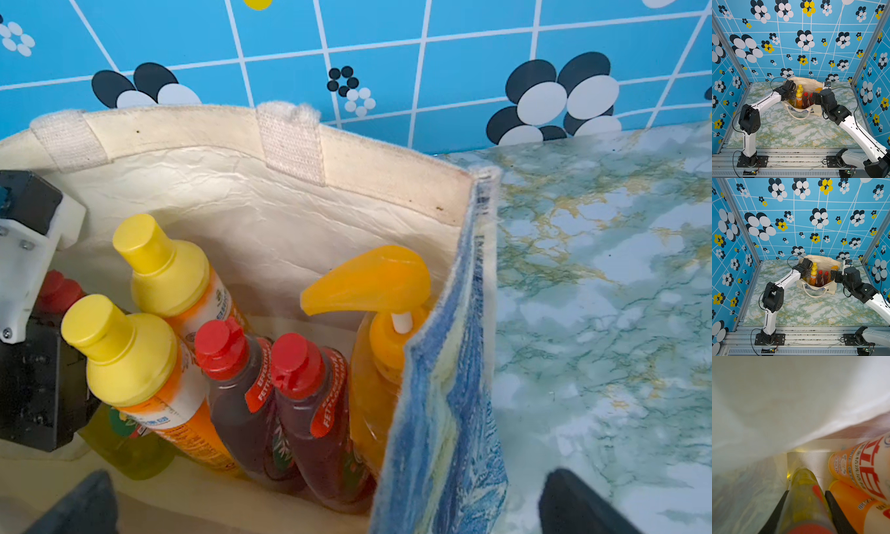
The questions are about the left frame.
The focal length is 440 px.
Q1. Estimate the distance between the fingertips and the cream shopping bag at (277, 180).
A1. 16.7 cm

Q2. Estimate the distance between the fingertips and the orange pump bottle at (378, 328).
A2. 12.5 cm

